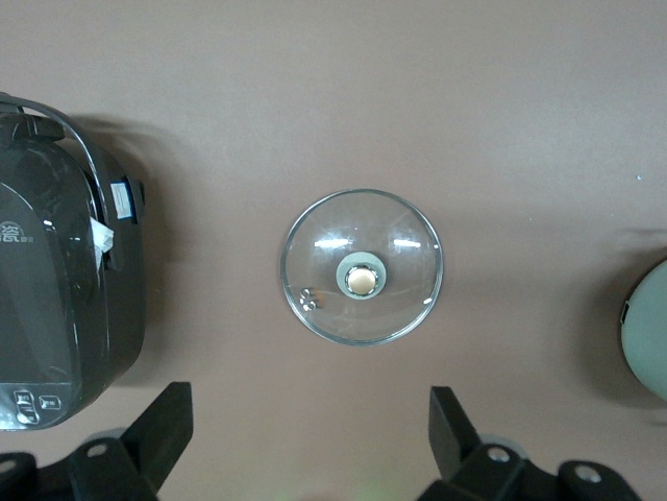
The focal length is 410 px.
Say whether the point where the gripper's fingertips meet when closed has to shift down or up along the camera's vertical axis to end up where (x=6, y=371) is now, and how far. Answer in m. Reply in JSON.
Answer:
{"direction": "down", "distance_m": 0.066}

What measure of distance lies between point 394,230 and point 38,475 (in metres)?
0.527

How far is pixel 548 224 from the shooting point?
0.588 m

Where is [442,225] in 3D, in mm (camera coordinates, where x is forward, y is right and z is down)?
(592, 155, -43)

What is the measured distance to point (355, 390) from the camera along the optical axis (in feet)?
2.124

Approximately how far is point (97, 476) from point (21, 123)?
48.1 cm

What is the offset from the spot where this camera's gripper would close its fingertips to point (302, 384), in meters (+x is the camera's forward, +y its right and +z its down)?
(0.483, -0.044, 0.145)

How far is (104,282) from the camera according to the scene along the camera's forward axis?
1.519 ft

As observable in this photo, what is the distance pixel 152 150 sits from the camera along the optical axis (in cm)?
58.0

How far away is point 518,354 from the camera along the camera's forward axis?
0.628 m

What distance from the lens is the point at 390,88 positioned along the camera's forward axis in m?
0.556

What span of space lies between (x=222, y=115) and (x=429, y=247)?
35.4cm

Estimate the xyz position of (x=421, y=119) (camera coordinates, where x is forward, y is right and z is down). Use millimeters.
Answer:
(563, 118, -189)

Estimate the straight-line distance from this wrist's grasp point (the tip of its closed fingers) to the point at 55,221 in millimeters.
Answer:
387

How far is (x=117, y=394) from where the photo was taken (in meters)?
0.659

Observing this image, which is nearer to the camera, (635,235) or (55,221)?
(55,221)

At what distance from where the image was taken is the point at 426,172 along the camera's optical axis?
57.7cm

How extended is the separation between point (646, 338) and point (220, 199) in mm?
630

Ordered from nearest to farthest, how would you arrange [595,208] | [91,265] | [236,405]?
1. [91,265]
2. [595,208]
3. [236,405]

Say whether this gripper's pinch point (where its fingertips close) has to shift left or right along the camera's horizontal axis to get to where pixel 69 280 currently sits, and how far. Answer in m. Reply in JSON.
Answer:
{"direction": "left", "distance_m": 0.274}

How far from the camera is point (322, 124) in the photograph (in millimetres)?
567

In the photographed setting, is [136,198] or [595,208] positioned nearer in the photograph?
[136,198]

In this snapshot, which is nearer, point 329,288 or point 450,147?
point 450,147

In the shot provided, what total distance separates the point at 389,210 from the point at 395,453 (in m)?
0.403

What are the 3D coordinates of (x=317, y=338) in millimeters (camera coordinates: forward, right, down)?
(631, -30, 130)

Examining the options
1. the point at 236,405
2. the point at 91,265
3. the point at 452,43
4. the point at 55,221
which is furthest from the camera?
the point at 236,405

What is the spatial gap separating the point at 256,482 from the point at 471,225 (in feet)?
1.816
